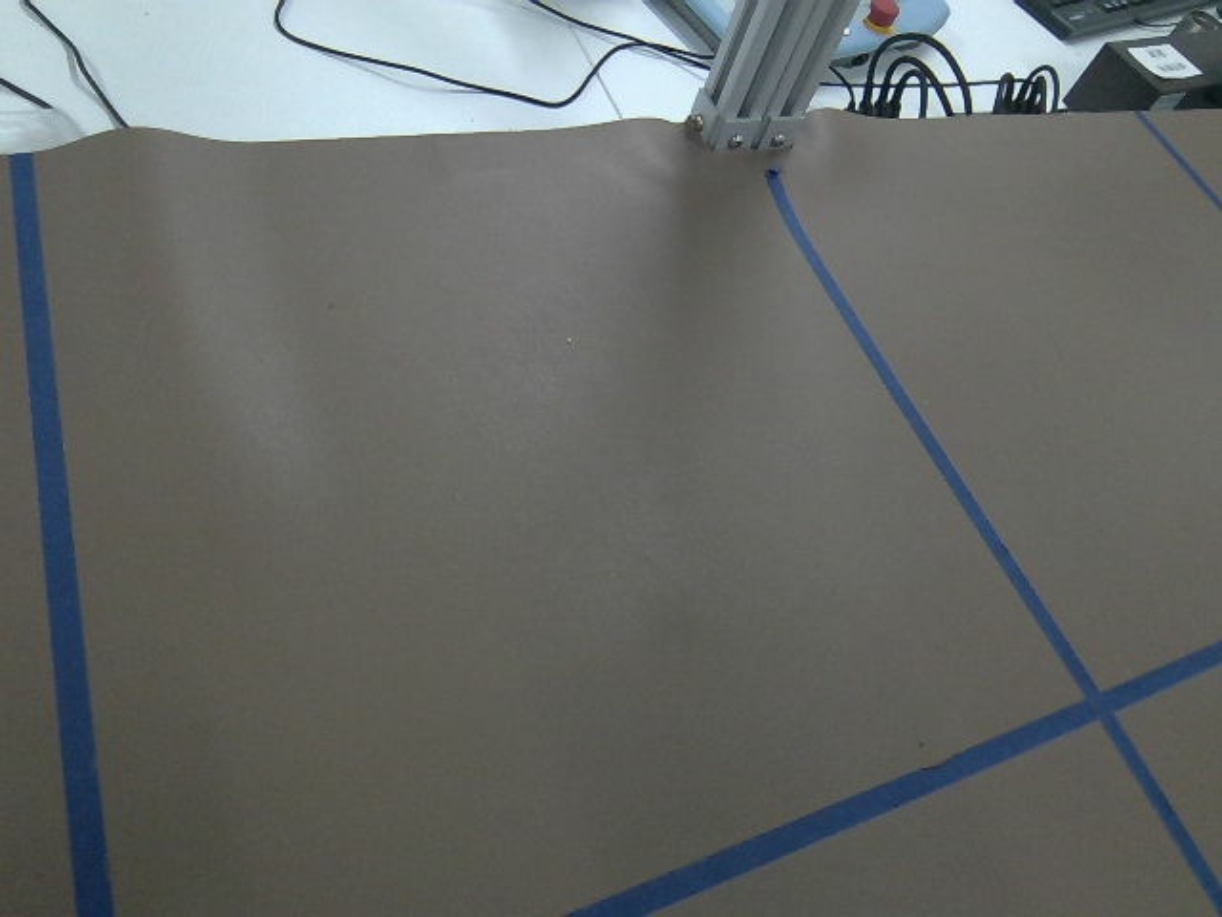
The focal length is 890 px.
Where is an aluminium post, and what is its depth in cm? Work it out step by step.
Pixel: (755, 75)
Edges: (720, 44), (816, 89)
Apparent span = √((816 − 720)² + (89 − 44)²) = 106 px
Real span ≈ 6.6 cm
Distance from the camera = focal length × real span ÷ apparent span = 890 × 6.6 ÷ 106 = 55.4 cm
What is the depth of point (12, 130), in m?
0.560
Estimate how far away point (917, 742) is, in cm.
37.2
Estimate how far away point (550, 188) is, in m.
0.499
